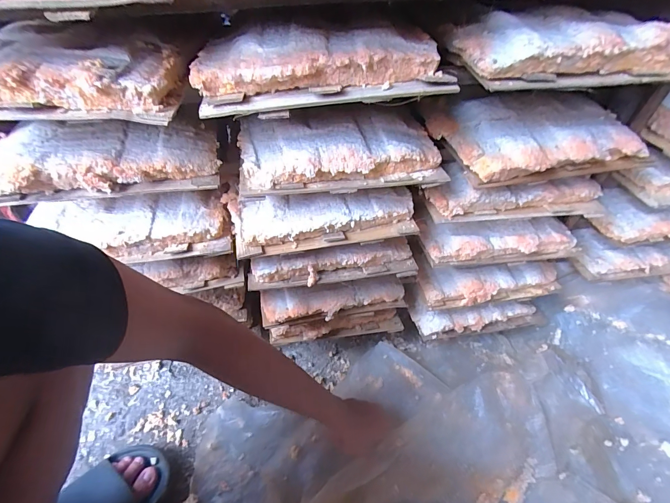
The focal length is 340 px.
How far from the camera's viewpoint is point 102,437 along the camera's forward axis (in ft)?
1.723

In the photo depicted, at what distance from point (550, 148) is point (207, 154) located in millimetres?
374

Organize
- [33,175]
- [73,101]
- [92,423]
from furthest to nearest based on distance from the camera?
[92,423], [33,175], [73,101]

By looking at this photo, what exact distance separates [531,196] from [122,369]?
0.701 m

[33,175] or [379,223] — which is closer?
[33,175]

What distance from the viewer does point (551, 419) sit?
52.1 cm

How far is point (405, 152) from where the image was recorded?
0.362 metres

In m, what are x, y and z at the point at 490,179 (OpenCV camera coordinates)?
(0.172, -0.080, 0.385)

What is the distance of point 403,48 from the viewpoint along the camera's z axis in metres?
0.297

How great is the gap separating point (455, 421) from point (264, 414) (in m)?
0.294

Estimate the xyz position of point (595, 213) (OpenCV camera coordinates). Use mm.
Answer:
(332, -50, 450)

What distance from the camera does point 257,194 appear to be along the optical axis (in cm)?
35.4

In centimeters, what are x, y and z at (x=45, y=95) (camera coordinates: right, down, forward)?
(-22.2, -11.9, 25.3)

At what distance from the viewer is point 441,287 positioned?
1.778 feet

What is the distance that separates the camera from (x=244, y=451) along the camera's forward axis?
0.523m

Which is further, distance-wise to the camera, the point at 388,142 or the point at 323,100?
the point at 388,142

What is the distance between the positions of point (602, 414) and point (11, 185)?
77.1cm

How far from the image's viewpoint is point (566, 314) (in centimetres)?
63.1

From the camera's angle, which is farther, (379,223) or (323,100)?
(379,223)

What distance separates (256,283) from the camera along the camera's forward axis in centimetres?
44.0

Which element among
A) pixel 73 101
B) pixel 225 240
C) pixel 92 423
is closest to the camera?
pixel 73 101

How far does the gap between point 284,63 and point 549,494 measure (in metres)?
0.602

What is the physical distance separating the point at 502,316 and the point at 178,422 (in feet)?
1.844
